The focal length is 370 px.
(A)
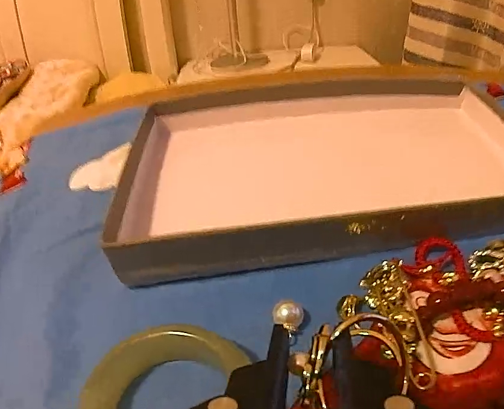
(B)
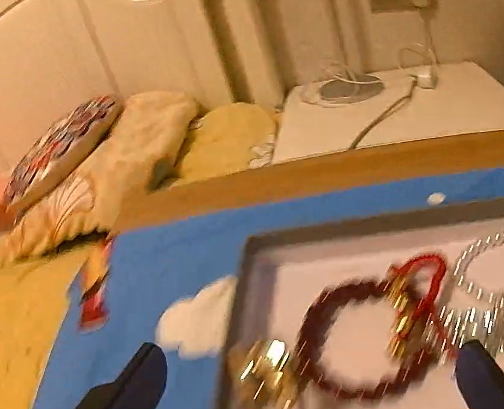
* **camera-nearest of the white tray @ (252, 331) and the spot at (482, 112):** the white tray @ (252, 331)
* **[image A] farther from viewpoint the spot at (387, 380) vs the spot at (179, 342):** the spot at (179, 342)
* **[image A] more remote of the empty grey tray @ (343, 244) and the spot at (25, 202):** the spot at (25, 202)
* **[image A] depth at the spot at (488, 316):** 145 mm
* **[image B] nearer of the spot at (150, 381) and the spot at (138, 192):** the spot at (150, 381)
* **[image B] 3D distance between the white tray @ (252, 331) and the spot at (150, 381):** 118 mm
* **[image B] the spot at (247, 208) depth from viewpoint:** 312 mm
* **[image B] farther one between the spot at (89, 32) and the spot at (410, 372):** the spot at (89, 32)
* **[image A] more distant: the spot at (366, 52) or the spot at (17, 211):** the spot at (366, 52)
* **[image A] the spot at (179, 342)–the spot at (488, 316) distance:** 143 mm
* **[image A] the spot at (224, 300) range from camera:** 178 mm
